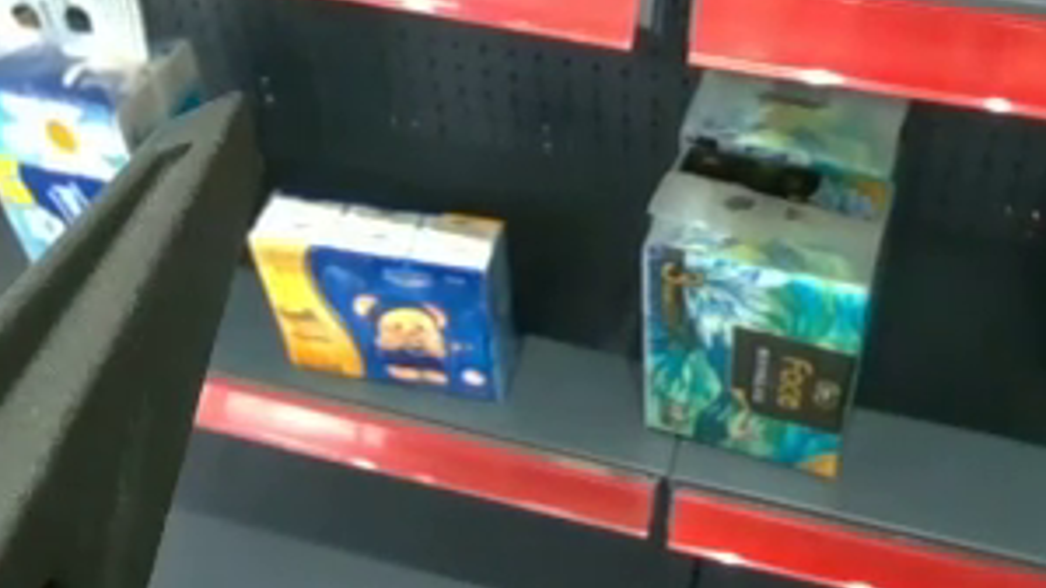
> Grasp planning: width of the teal box at <753, 260>?
I'd estimate 0.131 meters.
